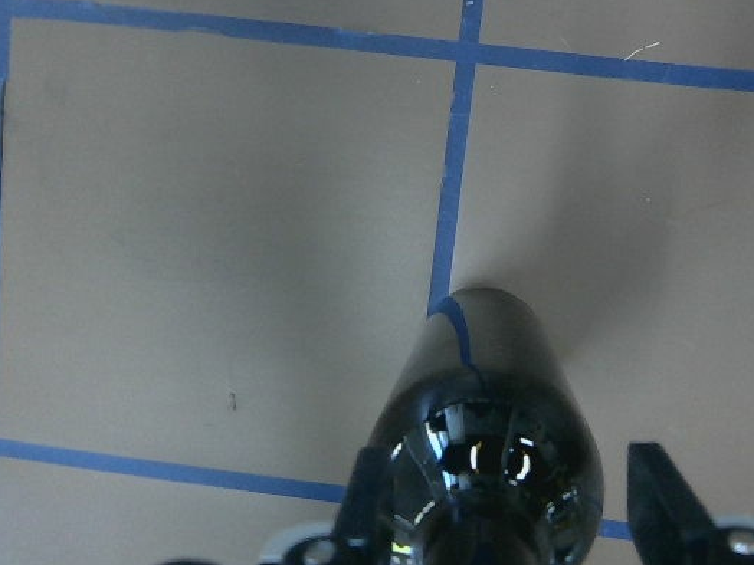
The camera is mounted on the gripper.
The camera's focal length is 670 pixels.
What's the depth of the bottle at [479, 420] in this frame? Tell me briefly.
Approximately 7.5 inches.
